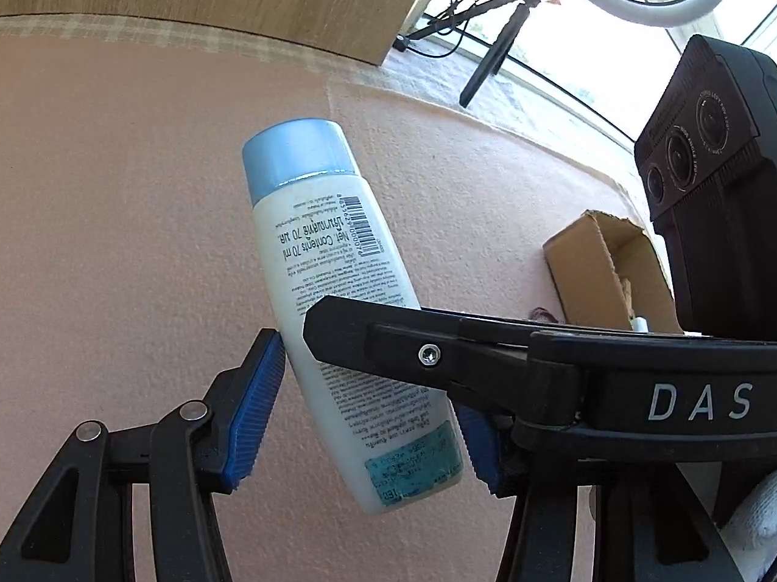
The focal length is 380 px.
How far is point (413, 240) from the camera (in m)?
0.263
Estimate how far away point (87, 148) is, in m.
0.180
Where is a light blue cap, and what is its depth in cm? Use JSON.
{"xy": [292, 149], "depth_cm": 12.9}
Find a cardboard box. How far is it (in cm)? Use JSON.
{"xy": [603, 262], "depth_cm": 27.5}
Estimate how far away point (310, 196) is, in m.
0.122
